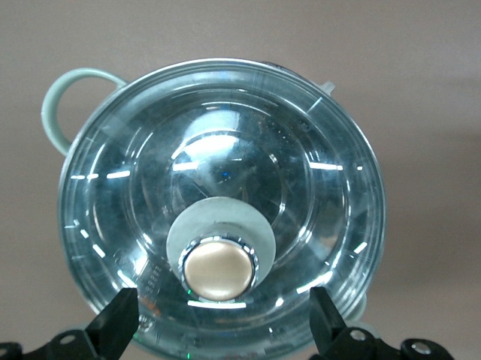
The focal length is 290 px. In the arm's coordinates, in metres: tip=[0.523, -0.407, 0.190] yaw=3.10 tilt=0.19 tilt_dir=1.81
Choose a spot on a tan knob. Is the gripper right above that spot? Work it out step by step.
Tan knob: at (219, 269)
Spot straight below the gripper: (224, 292)
Offset right in the picture ≈ -0.003 m
Offset up in the picture ≈ 0.014 m
Picture right, in the arm's axes = (cos(yaw), sin(yaw)) = (cos(3.10), sin(3.10)) = (-0.999, 0.042)
Picture up, in the arm's axes = (-sin(yaw), cos(yaw)) = (-0.042, -0.999)
Move = offset right · picture right + offset up · picture up = -0.003 · (-0.999, 0.042) + 0.014 · (-0.042, -0.999) = (0.002, -0.014) m
Goal = tip + move = (0.523, -0.407) + (0.002, -0.014) = (0.525, -0.421) m
Distance to move = √(0.002² + (-0.014)²) = 0.014 m
Lined up (within 0.02 m)? 0.014 < 0.02, so yes
